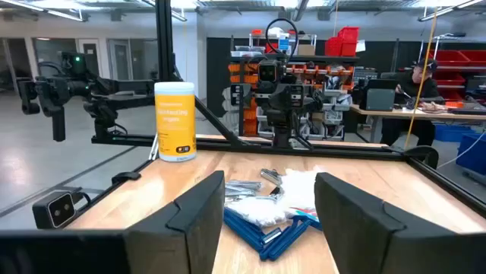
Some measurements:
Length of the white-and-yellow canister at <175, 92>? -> about 8.5 in
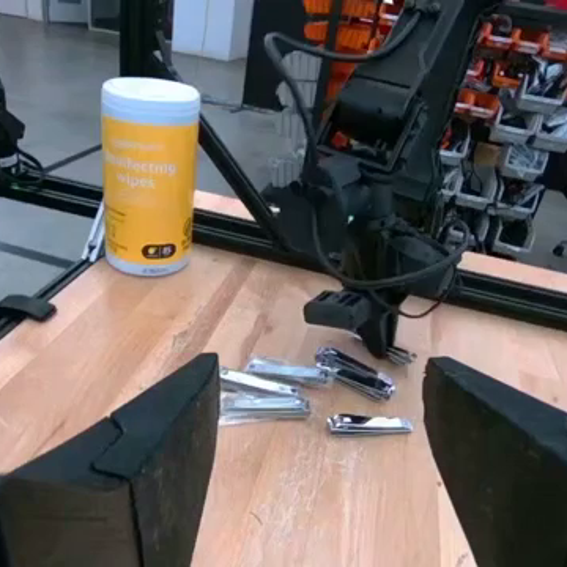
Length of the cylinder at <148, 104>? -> about 8.8 in
